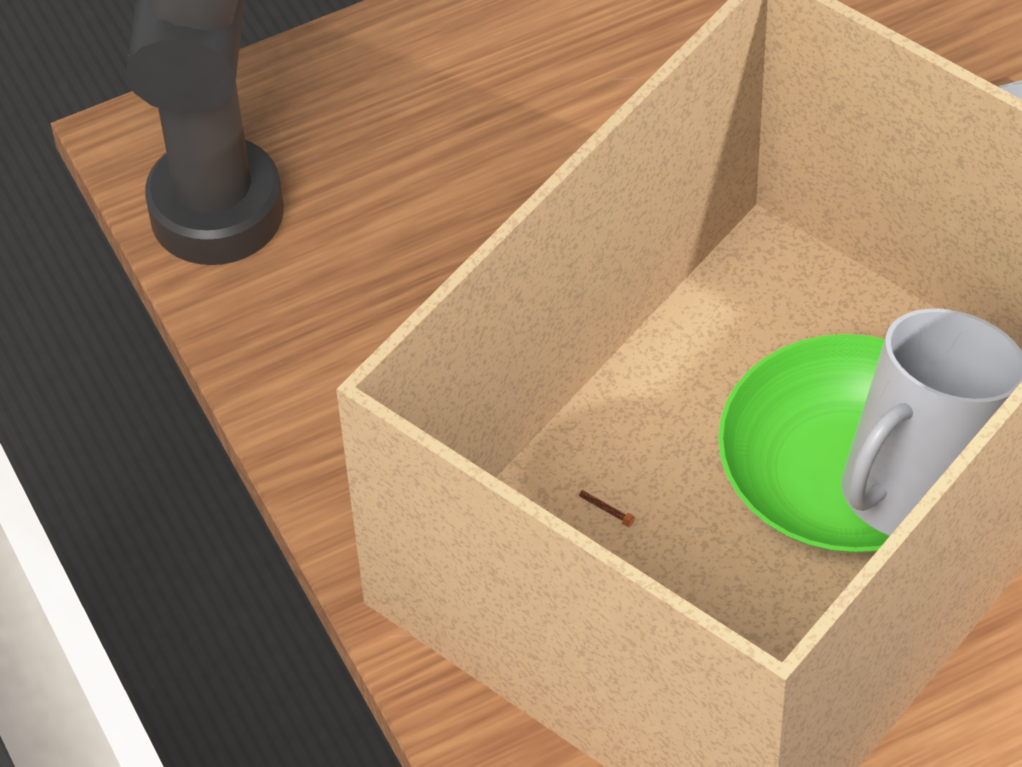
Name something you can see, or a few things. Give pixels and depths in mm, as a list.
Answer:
- mug [921, 417]: 1720 mm

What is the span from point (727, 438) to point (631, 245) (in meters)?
0.133

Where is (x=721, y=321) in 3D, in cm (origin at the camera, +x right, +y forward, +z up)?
(13.5, 194.5, 4.0)

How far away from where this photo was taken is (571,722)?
174.9 centimetres

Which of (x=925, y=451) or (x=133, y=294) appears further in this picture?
(x=133, y=294)

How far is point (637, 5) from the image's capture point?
6.934 ft

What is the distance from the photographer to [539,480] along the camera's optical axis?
1.877 metres

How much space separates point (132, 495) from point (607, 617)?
1202 mm

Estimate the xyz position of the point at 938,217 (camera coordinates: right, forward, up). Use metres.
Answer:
(0.265, 1.880, 0.103)

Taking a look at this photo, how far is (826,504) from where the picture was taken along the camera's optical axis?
6.088ft

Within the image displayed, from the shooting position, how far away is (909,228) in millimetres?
1908

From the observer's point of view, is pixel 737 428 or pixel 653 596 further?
pixel 737 428

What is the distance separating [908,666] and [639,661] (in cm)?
18.2

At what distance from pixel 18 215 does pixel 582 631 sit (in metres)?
1.433

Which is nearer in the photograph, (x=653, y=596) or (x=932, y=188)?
(x=653, y=596)

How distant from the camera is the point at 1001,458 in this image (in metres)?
1.663

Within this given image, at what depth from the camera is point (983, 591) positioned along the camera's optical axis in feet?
5.845

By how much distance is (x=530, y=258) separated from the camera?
5.757ft
